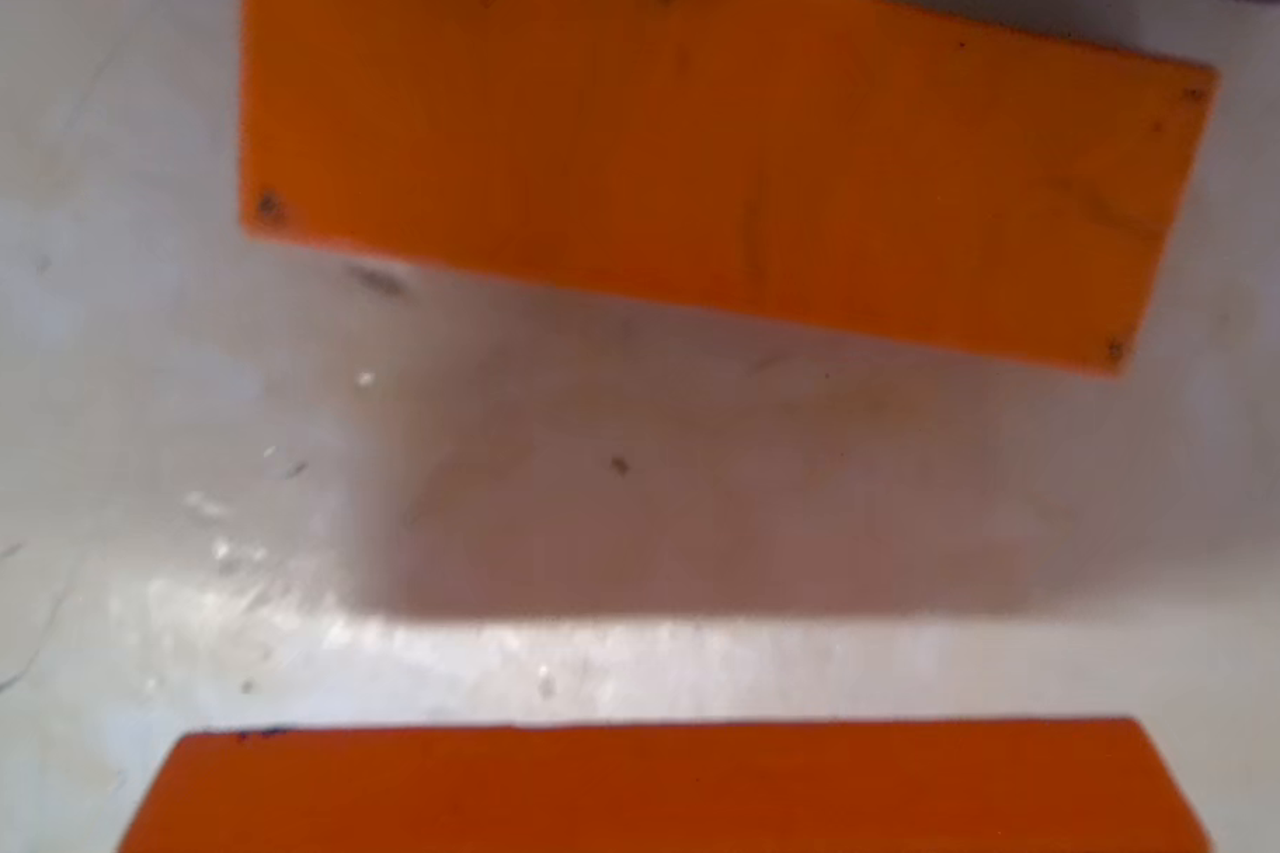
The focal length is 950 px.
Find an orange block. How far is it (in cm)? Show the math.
Position in the image: (543, 112)
Endpoints: (243, 63), (1174, 214)
Size in pixels = sqrt((1174 - 243)^2 + (214 - 63)^2) = 943 px
Physical size: about 9.0 cm
Distance from the camera = focal length * physical size / size in pixels = 950 * 9.0 / 943 = 9.1 cm
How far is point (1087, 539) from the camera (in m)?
0.12
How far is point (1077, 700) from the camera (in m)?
0.12
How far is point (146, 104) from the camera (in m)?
0.10
